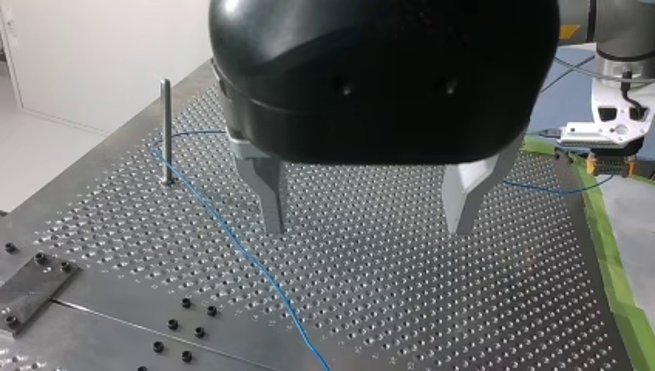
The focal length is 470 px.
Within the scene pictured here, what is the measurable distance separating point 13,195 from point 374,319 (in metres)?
1.461

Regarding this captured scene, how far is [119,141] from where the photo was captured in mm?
737

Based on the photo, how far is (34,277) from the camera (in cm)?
50.6

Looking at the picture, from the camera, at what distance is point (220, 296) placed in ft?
1.775

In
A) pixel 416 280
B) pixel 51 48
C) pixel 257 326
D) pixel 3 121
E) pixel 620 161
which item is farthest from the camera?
pixel 3 121

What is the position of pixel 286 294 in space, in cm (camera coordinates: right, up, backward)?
(-5.6, -11.3, -56.2)

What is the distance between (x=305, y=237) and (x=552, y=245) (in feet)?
1.310

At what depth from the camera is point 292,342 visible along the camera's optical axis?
0.512m

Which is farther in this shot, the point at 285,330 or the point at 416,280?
the point at 416,280

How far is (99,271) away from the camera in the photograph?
1.755 feet

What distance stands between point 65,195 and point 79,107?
4.600ft

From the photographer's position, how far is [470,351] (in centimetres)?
54.8

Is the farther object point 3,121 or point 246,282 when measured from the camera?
point 3,121

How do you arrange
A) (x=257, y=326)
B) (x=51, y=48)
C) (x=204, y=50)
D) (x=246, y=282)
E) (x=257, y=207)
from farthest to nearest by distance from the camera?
(x=51, y=48) > (x=204, y=50) > (x=257, y=207) > (x=246, y=282) > (x=257, y=326)

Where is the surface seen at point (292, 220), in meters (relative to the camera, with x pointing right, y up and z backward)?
(-0.058, -0.029, -0.672)

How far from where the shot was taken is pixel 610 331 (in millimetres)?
620

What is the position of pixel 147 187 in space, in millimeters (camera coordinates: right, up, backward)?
(-261, 17, -664)

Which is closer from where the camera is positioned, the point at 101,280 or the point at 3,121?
the point at 101,280

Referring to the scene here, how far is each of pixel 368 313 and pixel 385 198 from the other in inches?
9.55

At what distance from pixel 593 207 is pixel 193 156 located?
2.338 feet

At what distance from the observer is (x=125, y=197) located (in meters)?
0.640

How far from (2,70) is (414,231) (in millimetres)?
2165

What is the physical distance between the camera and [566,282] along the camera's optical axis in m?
0.683
